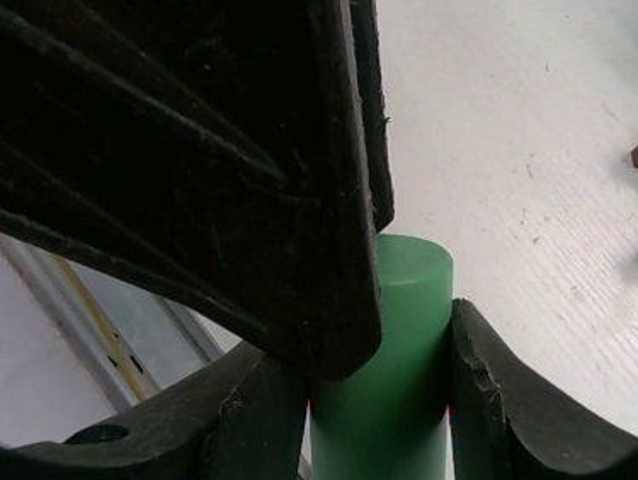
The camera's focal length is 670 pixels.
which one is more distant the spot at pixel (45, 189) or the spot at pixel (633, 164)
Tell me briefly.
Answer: The spot at pixel (633, 164) is further away.
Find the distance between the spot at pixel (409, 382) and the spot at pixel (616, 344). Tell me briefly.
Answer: Approximately 18.4 cm.
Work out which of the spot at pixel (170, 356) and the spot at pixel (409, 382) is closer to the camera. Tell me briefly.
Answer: The spot at pixel (409, 382) is closest.
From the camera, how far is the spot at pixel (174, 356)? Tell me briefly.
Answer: It's 27.4 cm away.
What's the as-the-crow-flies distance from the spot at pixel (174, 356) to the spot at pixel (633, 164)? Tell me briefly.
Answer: I'd say 22.2 cm.
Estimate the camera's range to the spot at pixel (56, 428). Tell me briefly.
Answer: 26.1 cm, roughly.
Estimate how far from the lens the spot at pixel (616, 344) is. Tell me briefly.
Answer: Approximately 27.2 cm.
